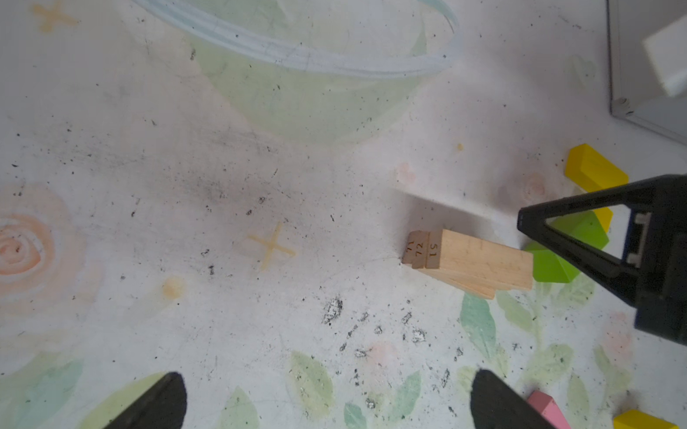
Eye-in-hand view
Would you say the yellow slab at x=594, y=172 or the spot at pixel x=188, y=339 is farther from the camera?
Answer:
the yellow slab at x=594, y=172
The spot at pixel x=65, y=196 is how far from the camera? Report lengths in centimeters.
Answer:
16.2 centimeters
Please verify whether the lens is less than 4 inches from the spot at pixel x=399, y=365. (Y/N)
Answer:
N
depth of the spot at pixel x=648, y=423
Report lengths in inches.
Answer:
10.2 inches
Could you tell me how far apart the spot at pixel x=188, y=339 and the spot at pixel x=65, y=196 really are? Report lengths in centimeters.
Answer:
10.4 centimeters
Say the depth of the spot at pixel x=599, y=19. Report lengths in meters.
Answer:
0.357 meters
